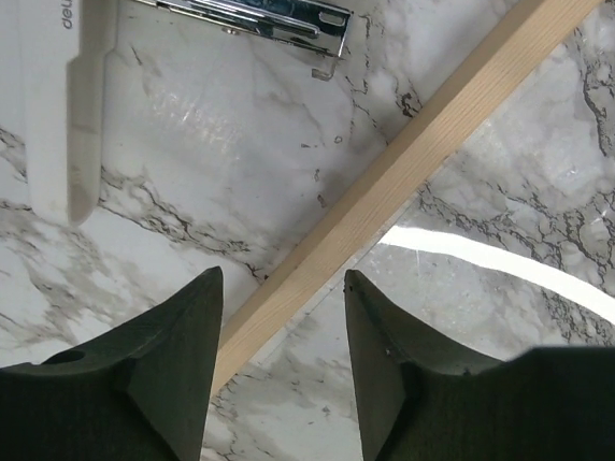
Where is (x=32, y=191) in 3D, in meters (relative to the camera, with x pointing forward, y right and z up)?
(0.154, -0.102, 0.014)

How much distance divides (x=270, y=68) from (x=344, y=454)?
0.766 feet

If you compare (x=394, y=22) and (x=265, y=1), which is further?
(x=394, y=22)

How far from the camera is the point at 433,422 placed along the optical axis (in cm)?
5.5

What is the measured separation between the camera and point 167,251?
0.200 metres

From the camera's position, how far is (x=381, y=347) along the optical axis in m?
0.083

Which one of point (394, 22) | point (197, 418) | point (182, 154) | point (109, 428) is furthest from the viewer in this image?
point (182, 154)

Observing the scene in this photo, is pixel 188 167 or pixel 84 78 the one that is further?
pixel 188 167

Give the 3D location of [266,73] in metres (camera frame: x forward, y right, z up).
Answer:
(0.162, -0.016, 0.061)

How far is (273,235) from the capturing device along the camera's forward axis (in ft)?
0.640

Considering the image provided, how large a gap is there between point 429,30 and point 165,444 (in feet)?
0.508

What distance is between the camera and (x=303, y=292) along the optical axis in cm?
19.0

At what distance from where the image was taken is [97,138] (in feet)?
0.559

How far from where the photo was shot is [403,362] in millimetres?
70

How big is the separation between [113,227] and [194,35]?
0.308 feet

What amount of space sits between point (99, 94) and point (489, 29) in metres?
0.152

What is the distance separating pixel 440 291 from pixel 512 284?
1.37 inches

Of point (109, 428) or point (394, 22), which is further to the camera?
point (394, 22)

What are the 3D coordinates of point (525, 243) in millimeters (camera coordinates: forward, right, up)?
(195, 101, -6)

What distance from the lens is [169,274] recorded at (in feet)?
0.675

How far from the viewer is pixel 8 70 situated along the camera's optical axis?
6.36 inches

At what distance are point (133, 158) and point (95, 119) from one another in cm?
2.1

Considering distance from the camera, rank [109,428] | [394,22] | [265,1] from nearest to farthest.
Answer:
[109,428], [265,1], [394,22]
